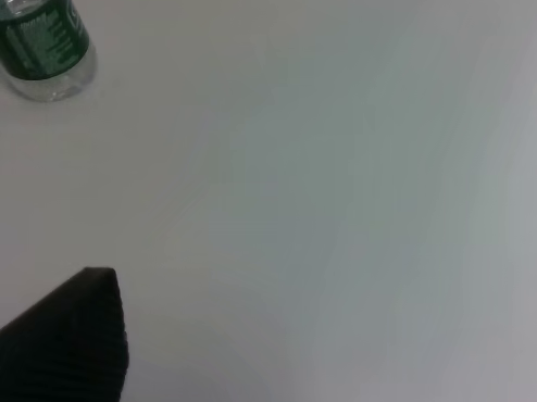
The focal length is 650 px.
> Project the fingertip-to-bottle at x=47, y=49 vector onto the approach axis: how long is it? Measure in cm.
25.3 cm
> By how much, and which way, is the bottle at x=47, y=49 off to the side of the gripper? Measure in cm.
left 16.4 cm
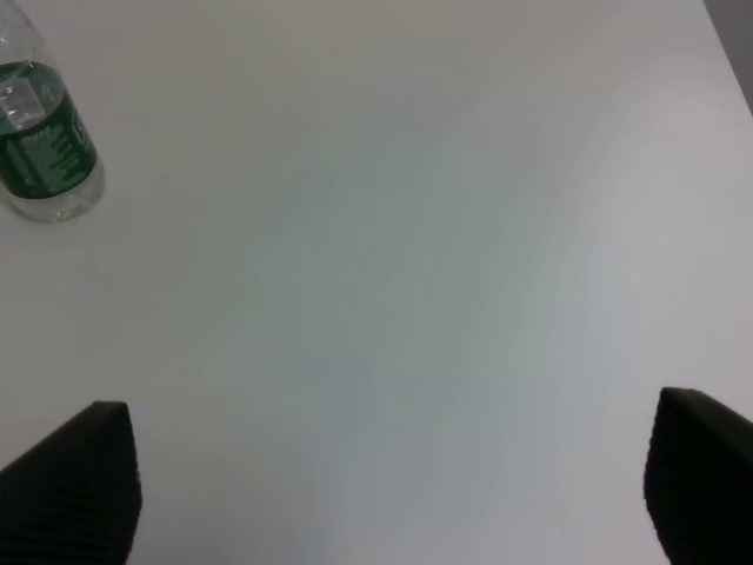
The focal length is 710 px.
> Project the fingertip-to-bottle at x=51, y=165 vector onto the approach axis: how long is it? Measure in cm.
25.1 cm
> By how much, and which way, is the bottle at x=51, y=165 off to the side of the gripper? Measure in cm.
left 16.3 cm
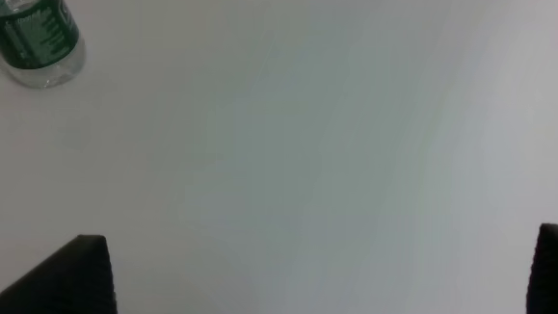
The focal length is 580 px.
> Project the fingertip-to-bottle at x=41, y=43 vector onto the approach axis: how long is it? Measure in cm.
25.1 cm
> By how much, and which way, is the bottle at x=41, y=43 off to the side of the gripper? Measure in cm.
left 16.3 cm
